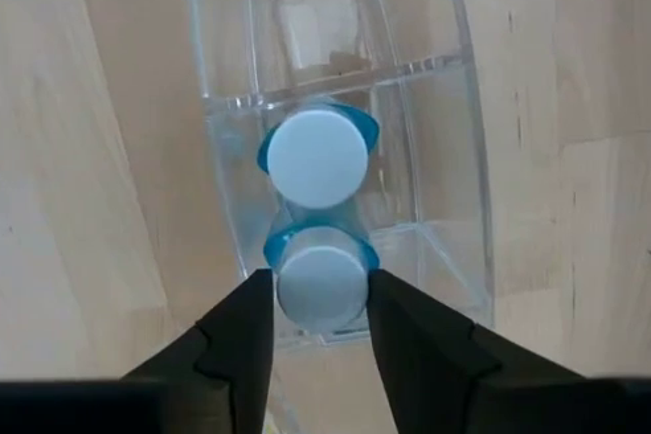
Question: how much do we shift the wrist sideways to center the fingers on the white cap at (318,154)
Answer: left: 0.003 metres

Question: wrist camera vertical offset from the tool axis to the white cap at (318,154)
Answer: up: 0.035 metres

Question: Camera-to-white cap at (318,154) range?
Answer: roughly 0.096 metres

